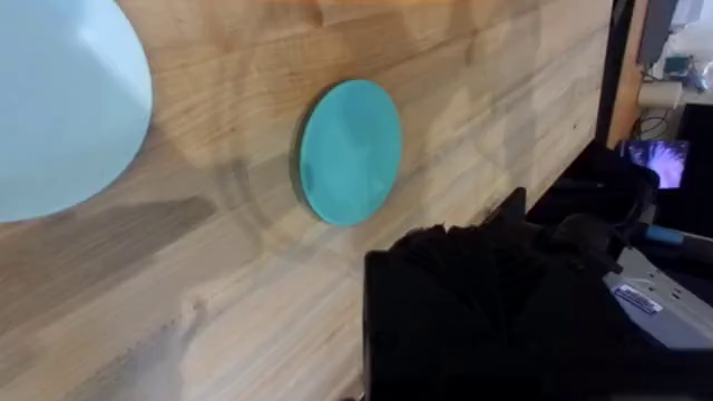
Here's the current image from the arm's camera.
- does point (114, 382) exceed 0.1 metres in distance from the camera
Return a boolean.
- true
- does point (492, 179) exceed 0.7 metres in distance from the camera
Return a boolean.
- false
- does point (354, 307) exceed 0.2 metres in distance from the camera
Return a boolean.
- true
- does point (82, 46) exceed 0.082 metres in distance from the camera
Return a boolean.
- true
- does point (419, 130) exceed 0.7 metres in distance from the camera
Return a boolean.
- false
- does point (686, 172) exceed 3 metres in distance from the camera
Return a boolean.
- false
